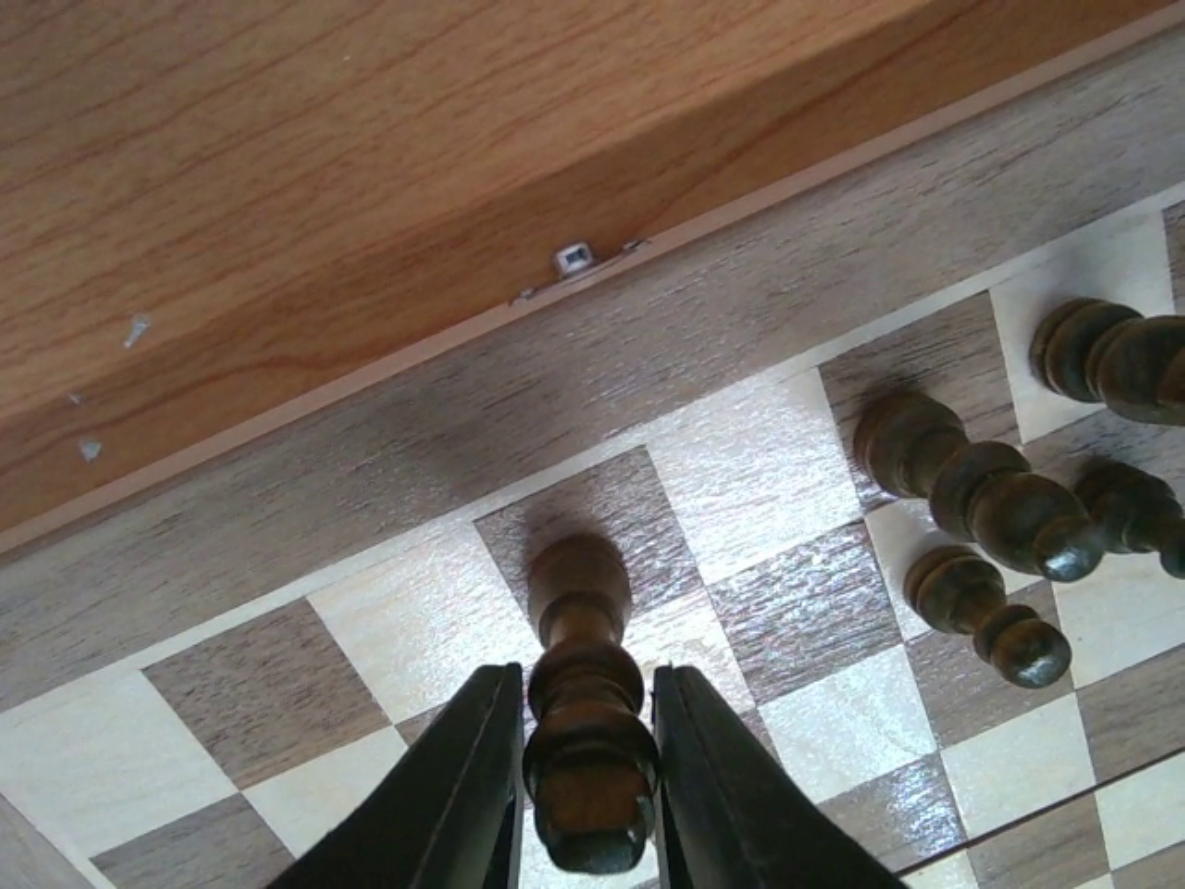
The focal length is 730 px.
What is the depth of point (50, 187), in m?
0.12
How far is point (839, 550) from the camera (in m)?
0.13
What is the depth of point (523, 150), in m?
0.12
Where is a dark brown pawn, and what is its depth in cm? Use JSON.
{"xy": [956, 593], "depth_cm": 12.3}
